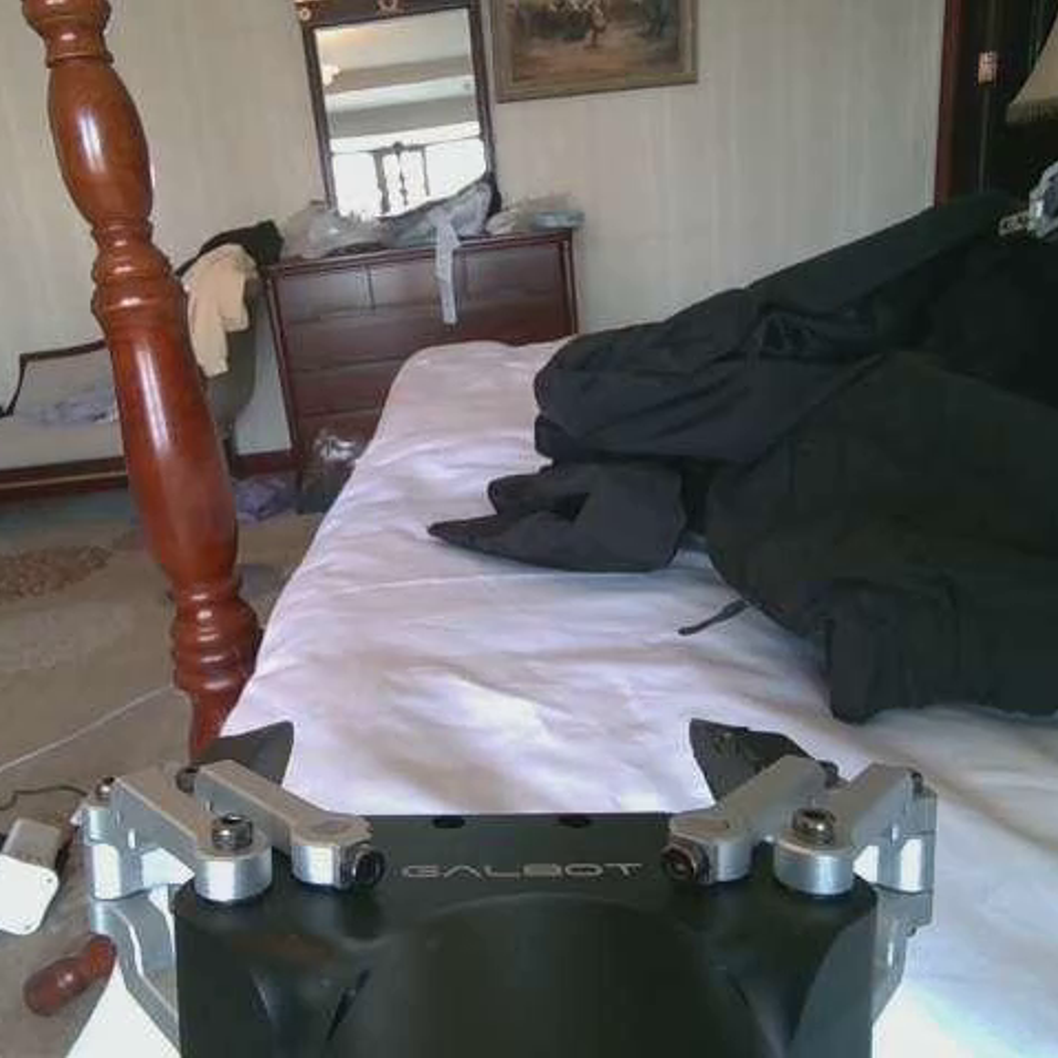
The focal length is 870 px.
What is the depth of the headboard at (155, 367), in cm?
79.4
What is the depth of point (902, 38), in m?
3.454
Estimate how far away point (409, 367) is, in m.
1.704
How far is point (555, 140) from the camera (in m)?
3.582
